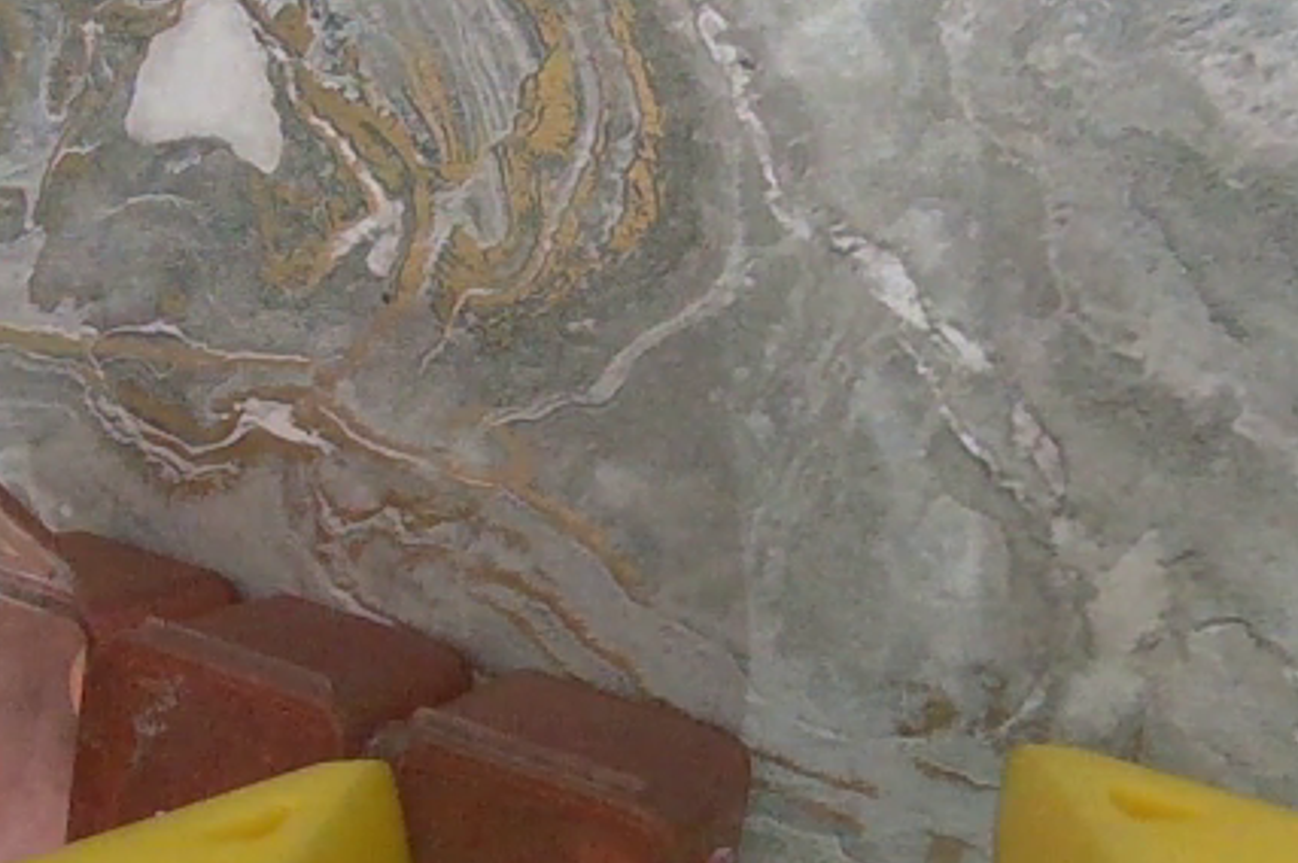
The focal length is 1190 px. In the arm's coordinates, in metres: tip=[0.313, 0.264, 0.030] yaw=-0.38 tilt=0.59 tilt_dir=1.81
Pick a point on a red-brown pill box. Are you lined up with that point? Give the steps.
Red-brown pill box: at (214, 703)
Where the gripper would land: (701, 812)
Offset right in the image ≈ -0.042 m
Offset up in the image ≈ 0.007 m
Image right, in the arm's axes = (cos(yaw), sin(yaw)) = (cos(-0.38), sin(-0.38)) = (0.929, -0.371)
Image up, in the arm's axes = (-sin(yaw), cos(yaw)) = (0.371, 0.929)
Move = offset right * image right + offset up * image up = -0.042 * (0.929, -0.371) + 0.007 * (0.371, 0.929) = (-0.036, 0.022) m
New position = tip + move = (0.313, 0.264) + (-0.036, 0.022) = (0.277, 0.286) m
Length of the move = sqrt((-0.036)^2 + 0.022^2) = 0.042 m
Lined up (within 0.02 m)? 0.042 >= 0.02, so no
